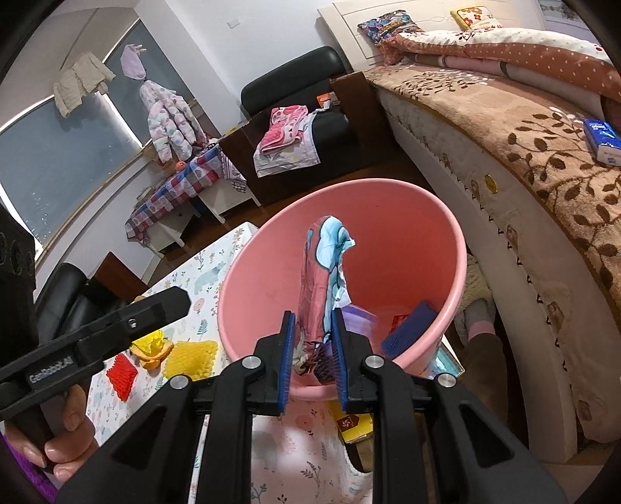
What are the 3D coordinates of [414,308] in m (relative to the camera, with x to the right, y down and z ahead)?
(0.154, 0.079, 0.330)

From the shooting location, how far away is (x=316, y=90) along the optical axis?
132.2 centimetres

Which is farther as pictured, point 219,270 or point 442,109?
point 442,109

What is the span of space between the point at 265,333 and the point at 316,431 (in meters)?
0.122

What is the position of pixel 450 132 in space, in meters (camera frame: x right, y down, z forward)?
(0.309, -0.276, 0.417)

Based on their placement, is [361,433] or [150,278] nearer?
[361,433]

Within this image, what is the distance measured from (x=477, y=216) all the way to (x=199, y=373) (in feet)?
1.910

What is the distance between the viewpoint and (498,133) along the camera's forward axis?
0.239m

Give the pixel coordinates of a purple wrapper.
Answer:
(363, 317)

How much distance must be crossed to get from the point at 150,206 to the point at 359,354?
2.019 m

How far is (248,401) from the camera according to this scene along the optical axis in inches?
2.54

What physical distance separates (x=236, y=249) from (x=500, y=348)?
520 mm

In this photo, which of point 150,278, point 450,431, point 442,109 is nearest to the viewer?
point 450,431

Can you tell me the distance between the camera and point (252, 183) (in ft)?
4.664

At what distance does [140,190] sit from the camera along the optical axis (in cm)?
191.3

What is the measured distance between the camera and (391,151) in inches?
46.93

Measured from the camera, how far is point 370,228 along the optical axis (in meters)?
0.277

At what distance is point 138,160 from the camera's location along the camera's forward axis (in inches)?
74.78

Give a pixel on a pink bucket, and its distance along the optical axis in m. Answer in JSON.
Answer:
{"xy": [395, 240], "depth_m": 0.267}
